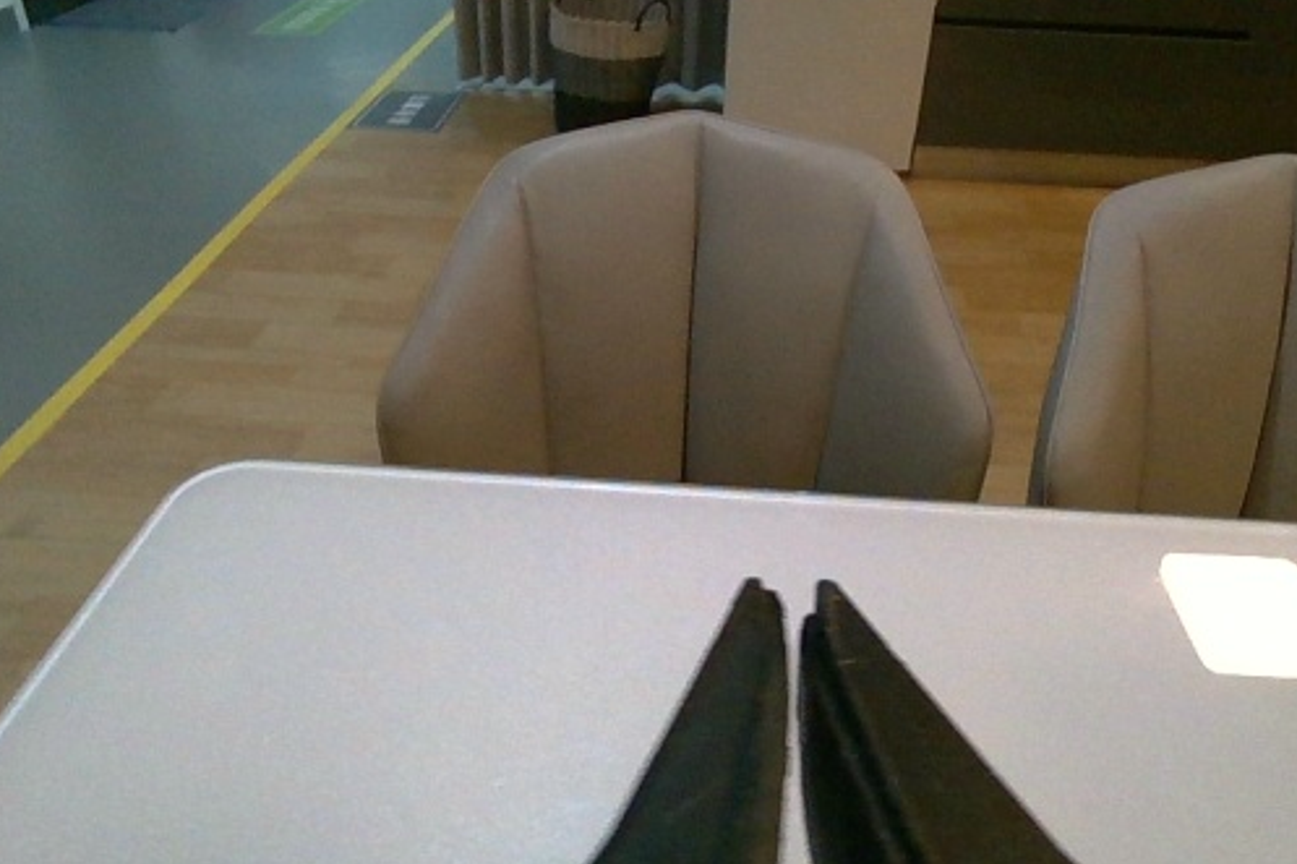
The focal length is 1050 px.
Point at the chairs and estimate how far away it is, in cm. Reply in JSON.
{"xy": [690, 306], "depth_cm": 86.5}
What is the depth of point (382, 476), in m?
0.747
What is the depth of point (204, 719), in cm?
55.1
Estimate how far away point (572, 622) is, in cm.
62.2
